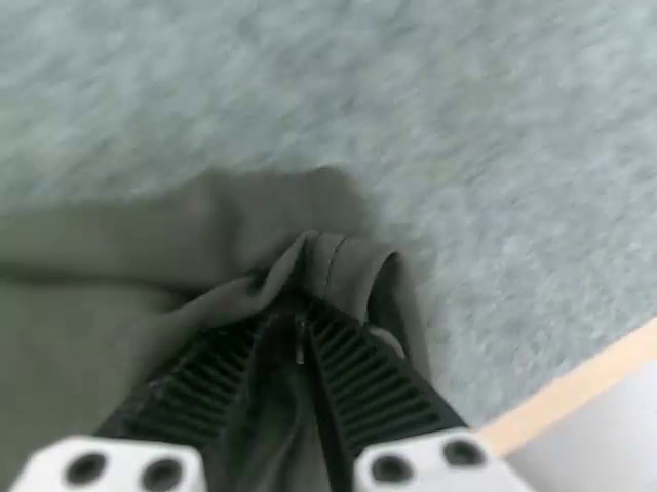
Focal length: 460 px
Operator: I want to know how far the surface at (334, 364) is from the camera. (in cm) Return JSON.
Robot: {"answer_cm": 10.1}
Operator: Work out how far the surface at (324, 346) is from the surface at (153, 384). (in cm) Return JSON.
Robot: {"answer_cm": 3.7}
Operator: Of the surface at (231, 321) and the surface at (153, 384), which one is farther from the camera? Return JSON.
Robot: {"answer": "surface at (231, 321)"}
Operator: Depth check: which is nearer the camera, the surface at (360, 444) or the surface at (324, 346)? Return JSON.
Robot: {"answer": "surface at (360, 444)"}
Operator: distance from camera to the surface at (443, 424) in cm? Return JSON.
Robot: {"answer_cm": 8.5}
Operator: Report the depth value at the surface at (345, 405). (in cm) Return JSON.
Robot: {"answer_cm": 9.1}
